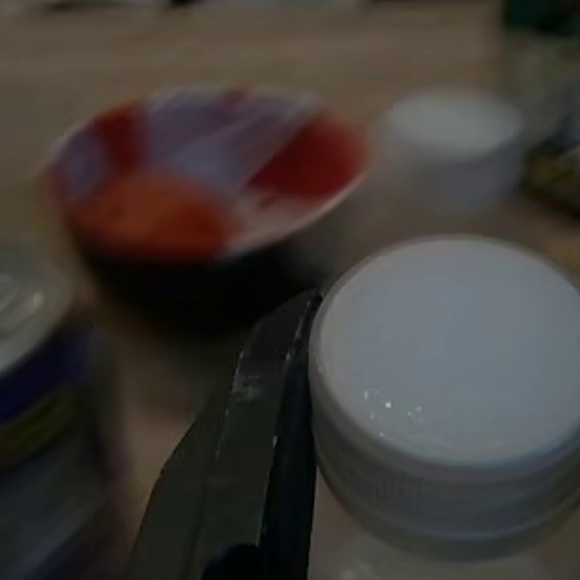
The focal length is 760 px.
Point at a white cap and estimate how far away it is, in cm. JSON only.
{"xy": [461, 365], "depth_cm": 8.3}
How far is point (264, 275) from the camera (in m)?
0.269
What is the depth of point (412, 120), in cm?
20.8
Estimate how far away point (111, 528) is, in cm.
18.5
